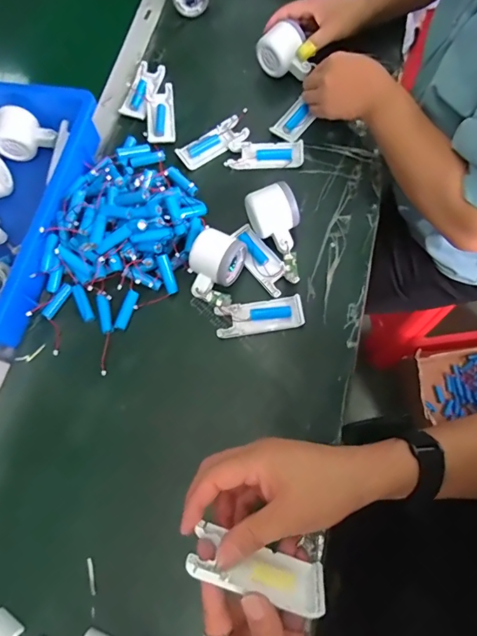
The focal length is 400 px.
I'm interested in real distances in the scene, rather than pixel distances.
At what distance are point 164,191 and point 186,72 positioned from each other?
0.922ft

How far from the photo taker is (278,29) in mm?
586

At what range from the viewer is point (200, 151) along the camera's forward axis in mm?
587

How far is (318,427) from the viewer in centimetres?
44.6

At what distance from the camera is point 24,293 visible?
0.481 metres

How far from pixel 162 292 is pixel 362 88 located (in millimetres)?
351

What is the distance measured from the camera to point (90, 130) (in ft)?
1.862

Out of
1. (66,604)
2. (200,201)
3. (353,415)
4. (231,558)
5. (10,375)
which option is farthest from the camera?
(353,415)

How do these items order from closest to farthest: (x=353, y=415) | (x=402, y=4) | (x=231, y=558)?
1. (x=231, y=558)
2. (x=402, y=4)
3. (x=353, y=415)

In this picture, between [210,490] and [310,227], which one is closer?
[210,490]

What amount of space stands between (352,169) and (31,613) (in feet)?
2.131

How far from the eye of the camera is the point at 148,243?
0.499 meters

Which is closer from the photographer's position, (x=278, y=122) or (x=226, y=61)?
(x=278, y=122)

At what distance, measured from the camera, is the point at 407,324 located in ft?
3.540

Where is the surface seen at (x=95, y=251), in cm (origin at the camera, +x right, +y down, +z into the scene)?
(-17.6, -8.1, 49.7)

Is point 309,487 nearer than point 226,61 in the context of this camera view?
Yes

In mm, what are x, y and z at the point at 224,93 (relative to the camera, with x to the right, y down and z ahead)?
(-21, -346, 624)

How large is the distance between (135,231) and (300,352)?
0.811ft

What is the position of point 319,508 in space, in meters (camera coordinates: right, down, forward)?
(0.060, 0.141, 0.300)

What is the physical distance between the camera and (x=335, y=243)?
525 millimetres

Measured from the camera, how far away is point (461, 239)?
478mm

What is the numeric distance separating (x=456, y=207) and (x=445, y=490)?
294 mm

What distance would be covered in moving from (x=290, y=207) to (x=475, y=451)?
1.060ft
